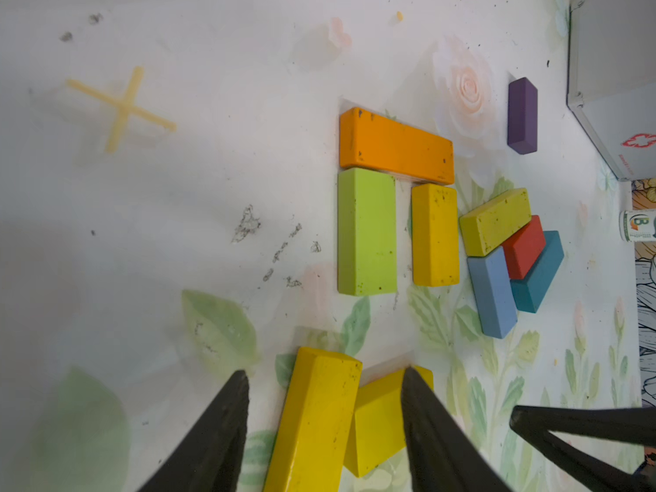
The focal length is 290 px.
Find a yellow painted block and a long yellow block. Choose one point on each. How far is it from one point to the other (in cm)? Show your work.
Yellow painted block: pixel (312, 436), depth ≈ 12.6 cm
Long yellow block: pixel (495, 220), depth ≈ 22.6 cm
Offset across the image ≈ 16.1 cm
Depth offset = 22.6 − 12.6 = 10.0 cm
Distance = √(offset across the image² + depth offset²) = √(16.1² + 10.0²) = 19.0 cm
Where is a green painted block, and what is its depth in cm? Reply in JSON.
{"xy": [367, 274], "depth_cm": 14.7}
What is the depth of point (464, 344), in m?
0.216
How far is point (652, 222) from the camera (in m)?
0.460
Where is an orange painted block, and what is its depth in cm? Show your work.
Location: (382, 145)
Opposite edges: (392, 173), (401, 123)
Apparent span = √((401 − 392)² + (173 − 123)²) = 51 px
Real span ≈ 2.9 cm
Distance from the camera = focal length × real span ÷ apparent span = 290 × 2.9 ÷ 51 = 16.5 cm
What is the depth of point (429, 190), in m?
0.181
